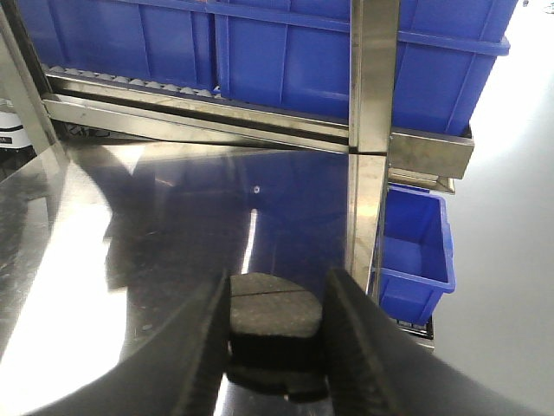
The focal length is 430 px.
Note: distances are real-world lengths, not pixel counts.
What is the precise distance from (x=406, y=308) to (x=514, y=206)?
37.78 inches

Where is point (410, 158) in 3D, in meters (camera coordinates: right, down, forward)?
(0.225, -0.060, 0.732)

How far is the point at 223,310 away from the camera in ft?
0.398

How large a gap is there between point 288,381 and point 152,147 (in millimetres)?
703

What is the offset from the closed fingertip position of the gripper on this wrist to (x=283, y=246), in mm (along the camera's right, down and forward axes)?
(7, 36, 411)

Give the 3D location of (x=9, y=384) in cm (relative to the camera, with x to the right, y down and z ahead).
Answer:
(-25.3, 18.0, 40.8)

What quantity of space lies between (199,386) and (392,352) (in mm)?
41

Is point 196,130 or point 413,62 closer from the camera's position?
point 413,62

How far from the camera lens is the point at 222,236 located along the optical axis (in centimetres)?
55.5

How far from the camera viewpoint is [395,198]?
129.0 centimetres

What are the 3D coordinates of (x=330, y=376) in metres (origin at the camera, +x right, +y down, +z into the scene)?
(0.013, 0.047, 0.110)

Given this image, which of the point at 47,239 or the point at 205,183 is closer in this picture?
the point at 47,239

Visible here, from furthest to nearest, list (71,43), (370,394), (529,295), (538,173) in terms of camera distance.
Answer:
(538,173) → (529,295) → (71,43) → (370,394)

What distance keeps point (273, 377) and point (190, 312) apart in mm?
32

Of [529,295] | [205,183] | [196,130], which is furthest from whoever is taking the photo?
[529,295]

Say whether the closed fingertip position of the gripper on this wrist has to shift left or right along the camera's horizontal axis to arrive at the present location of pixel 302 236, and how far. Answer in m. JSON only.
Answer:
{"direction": "right", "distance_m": 0.031}

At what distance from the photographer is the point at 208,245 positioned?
1.784ft

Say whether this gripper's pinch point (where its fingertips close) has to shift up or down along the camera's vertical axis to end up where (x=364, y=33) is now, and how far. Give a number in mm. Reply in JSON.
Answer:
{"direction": "up", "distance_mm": 248}

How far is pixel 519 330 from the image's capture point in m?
1.301

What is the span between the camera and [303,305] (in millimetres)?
115

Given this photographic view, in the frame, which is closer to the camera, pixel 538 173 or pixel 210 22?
pixel 210 22

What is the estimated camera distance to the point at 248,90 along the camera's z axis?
0.790 m

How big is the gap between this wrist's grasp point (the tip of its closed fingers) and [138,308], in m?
0.392

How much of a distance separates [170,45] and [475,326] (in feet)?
3.811

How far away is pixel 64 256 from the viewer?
0.546 m

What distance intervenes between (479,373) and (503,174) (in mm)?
1005

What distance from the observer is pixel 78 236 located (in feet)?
1.897
